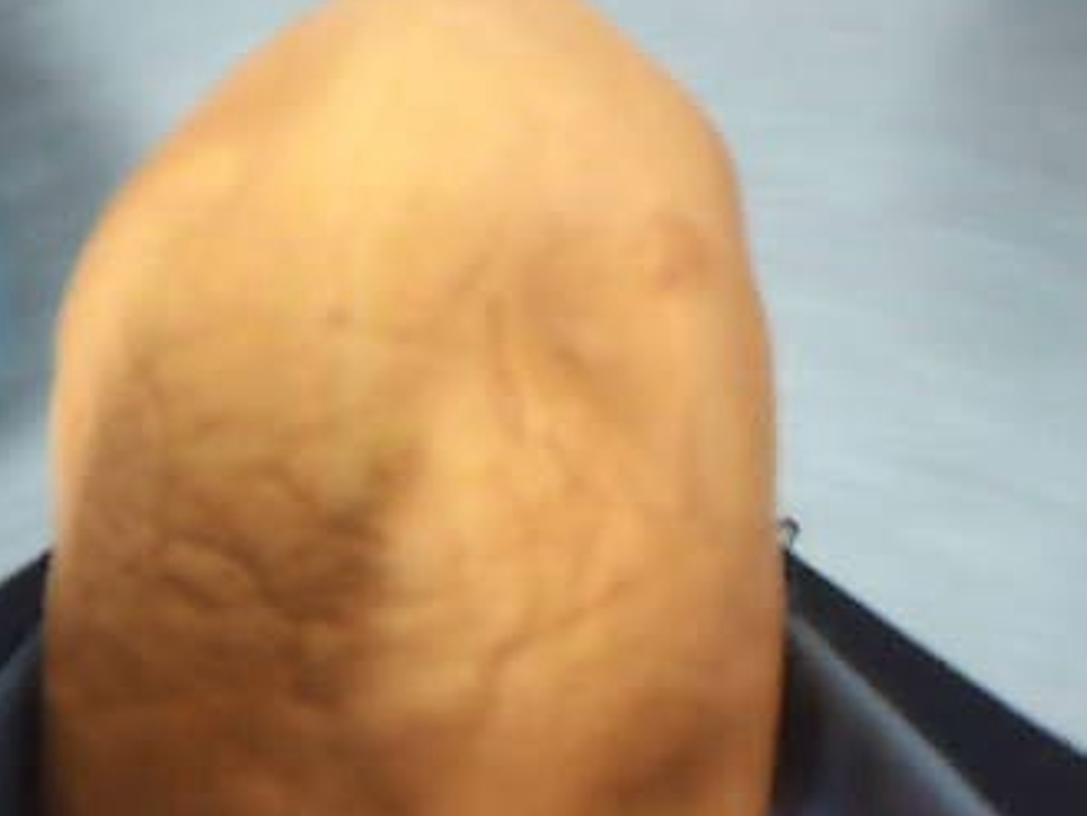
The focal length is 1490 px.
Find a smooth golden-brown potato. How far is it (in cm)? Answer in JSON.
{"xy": [417, 589], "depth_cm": 8.5}
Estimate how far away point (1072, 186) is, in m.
0.306
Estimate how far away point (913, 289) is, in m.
0.314
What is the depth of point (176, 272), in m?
0.094
